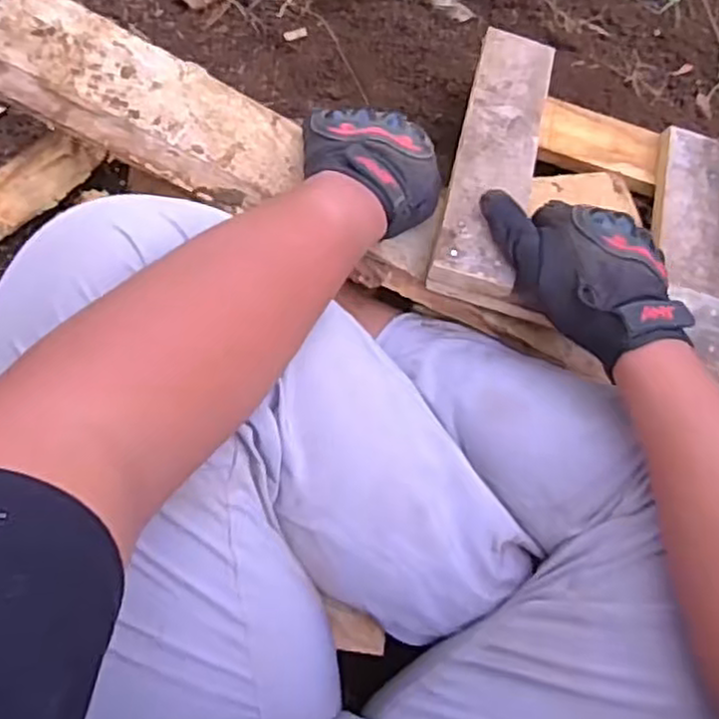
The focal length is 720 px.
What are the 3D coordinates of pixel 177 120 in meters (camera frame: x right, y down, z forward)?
(-0.132, -0.180, 0.525)

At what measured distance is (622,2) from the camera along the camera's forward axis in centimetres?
76.5

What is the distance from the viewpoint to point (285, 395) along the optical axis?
0.429 metres

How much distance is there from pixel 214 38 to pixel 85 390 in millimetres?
529

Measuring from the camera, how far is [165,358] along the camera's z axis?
321 millimetres

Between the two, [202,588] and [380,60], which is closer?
[202,588]

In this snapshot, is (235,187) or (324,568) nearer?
(324,568)

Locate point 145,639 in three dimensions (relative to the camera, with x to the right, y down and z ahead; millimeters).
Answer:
(-105, 137, 416)

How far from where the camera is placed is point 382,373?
0.473 metres

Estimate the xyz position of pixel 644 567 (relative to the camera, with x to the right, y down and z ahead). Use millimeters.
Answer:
(173, 119, 441)

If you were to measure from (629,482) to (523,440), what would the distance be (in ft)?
0.242

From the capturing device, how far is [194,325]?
332 millimetres

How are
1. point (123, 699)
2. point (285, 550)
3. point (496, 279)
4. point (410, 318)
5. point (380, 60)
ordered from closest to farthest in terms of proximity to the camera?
1. point (123, 699)
2. point (285, 550)
3. point (496, 279)
4. point (410, 318)
5. point (380, 60)

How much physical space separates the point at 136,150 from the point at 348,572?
32.3cm

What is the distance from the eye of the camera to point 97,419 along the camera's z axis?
29.4 centimetres

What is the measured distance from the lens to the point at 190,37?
0.702 m

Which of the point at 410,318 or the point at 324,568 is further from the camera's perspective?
the point at 410,318

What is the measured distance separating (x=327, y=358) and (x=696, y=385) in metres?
0.221

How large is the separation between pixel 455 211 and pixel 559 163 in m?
0.182

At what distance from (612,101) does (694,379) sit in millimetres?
387

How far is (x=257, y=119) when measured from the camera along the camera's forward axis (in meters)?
0.540

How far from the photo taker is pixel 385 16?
0.704 meters

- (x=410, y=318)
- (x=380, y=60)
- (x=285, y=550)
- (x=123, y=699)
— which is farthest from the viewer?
(x=380, y=60)
